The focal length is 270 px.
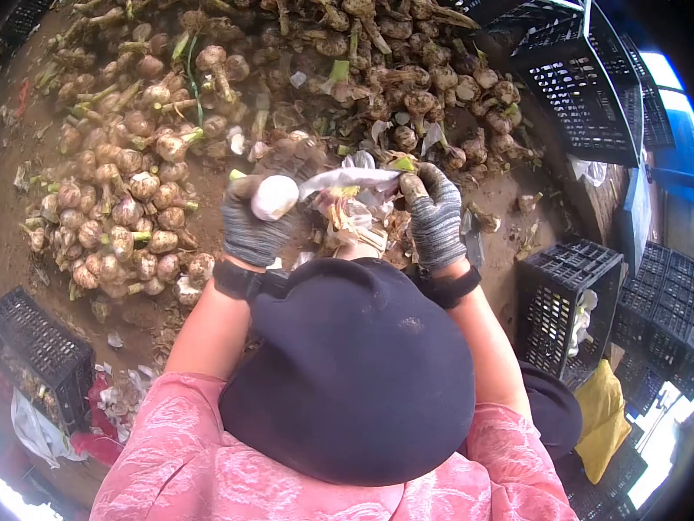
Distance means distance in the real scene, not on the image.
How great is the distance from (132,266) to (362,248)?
0.431 metres

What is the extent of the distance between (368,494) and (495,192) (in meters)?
0.642

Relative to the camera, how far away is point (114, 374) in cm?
49.6

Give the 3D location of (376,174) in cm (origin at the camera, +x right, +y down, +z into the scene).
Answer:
(3.3, -9.4, 28.1)

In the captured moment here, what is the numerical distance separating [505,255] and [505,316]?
21.8cm

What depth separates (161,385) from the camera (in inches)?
8.71

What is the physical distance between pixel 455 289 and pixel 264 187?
22.7 centimetres

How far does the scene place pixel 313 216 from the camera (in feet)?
1.613

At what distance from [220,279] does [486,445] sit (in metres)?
0.353

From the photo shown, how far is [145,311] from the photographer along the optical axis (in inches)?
18.94

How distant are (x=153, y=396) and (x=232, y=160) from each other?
1.347ft

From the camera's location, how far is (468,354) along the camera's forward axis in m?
0.119

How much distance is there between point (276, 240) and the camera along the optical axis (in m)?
0.302

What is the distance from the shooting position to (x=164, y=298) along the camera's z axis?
488 millimetres

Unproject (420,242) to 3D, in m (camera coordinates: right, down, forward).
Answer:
(0.079, -0.020, 0.278)

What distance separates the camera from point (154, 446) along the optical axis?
0.426ft

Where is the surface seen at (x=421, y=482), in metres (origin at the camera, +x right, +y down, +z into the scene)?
(0.056, 0.147, 0.129)

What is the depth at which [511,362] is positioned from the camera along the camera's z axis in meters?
0.261
